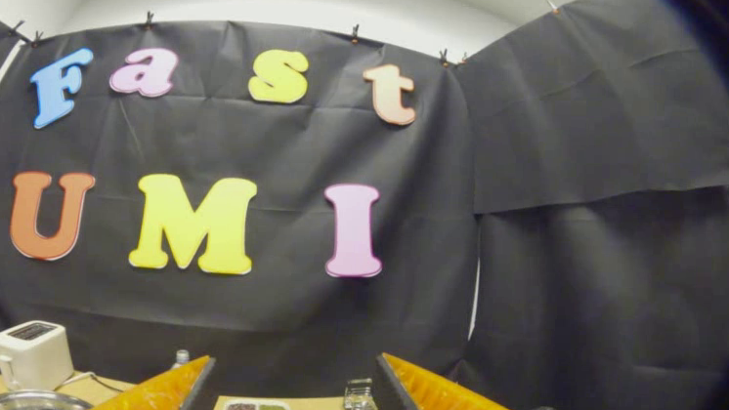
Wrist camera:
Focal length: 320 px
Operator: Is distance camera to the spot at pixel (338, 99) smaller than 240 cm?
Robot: Yes
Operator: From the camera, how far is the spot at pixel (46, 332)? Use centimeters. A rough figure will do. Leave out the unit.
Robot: 38
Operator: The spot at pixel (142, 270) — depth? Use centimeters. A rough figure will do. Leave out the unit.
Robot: 70
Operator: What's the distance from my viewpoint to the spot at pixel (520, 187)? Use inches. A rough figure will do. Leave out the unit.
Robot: 35
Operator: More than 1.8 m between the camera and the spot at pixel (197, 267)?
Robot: No
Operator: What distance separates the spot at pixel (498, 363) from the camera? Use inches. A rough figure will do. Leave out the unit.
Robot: 31
